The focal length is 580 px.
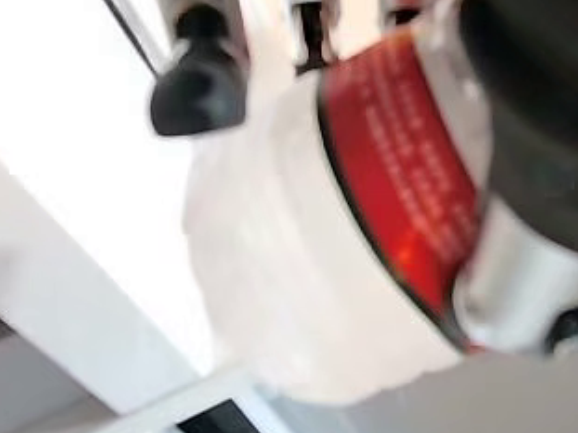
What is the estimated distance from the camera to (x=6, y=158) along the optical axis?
0.192 meters

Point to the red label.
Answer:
(404, 179)

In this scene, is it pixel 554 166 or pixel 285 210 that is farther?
pixel 285 210

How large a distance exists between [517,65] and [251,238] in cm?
6.5

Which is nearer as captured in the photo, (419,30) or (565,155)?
(565,155)

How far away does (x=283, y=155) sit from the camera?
108 millimetres

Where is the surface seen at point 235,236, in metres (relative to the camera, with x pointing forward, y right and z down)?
(0.115, -0.010, 0.004)

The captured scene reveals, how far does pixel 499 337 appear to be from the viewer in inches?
3.82

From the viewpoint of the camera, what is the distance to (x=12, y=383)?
259 mm

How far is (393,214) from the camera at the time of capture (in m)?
0.099

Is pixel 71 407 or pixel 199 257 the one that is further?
pixel 71 407

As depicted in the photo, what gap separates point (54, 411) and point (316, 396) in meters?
0.190

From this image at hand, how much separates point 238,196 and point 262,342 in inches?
1.17

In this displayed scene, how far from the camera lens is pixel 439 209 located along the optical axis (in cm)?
9.6

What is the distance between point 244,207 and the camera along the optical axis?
11.3cm

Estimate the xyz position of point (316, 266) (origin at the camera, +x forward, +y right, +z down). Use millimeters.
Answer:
(110, 5, 10)

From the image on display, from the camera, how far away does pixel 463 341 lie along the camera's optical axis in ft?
0.351

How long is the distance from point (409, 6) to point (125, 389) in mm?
187
